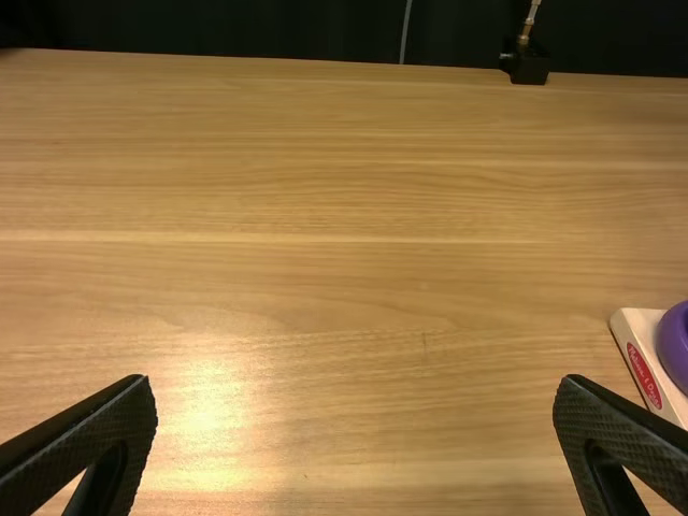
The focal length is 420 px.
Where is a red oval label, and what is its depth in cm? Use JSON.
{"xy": [646, 382], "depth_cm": 22.9}
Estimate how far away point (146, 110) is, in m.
0.436
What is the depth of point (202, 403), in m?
0.214
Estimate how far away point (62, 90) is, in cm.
45.7
